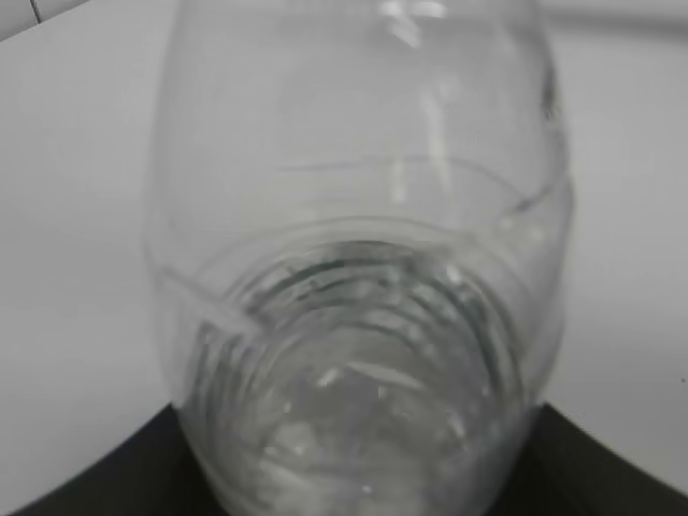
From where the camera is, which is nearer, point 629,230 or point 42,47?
point 629,230

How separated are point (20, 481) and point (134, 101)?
0.792 feet

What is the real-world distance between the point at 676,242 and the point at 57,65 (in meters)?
0.395

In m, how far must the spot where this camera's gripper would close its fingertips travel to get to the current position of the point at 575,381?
0.099

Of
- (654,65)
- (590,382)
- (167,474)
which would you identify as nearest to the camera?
(167,474)

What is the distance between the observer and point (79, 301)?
0.709 ft

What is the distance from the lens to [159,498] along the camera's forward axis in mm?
72

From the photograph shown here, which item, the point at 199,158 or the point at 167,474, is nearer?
the point at 167,474

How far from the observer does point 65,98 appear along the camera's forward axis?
13.46 inches

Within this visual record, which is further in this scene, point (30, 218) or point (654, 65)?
point (654, 65)

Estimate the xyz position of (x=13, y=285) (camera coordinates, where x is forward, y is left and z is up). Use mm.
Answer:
(222, 137, -19)

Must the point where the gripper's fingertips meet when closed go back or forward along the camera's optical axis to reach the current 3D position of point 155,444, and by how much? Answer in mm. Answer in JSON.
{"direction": "back", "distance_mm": 36}

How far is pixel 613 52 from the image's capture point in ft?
1.190

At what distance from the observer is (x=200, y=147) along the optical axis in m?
0.302

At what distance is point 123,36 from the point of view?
0.409 m

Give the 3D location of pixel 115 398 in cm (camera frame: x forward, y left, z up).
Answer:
(18.4, 7.9, -5.4)

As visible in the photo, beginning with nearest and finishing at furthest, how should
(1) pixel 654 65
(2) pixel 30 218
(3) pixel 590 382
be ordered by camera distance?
(3) pixel 590 382
(2) pixel 30 218
(1) pixel 654 65

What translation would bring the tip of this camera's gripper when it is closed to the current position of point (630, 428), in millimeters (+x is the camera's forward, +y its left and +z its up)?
(50, -88, -24)

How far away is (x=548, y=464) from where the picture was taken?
7.7cm

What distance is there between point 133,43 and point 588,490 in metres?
0.420

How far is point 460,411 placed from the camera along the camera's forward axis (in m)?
0.174

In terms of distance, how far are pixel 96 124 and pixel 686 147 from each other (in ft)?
1.086

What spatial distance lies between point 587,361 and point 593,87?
0.208m

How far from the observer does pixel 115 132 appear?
311mm

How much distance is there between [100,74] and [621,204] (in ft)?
1.093

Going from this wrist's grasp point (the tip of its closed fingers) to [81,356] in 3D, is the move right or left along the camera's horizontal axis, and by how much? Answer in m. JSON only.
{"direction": "left", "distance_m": 0.100}

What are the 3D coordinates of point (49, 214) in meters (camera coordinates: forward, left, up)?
(0.256, 0.141, 0.012)
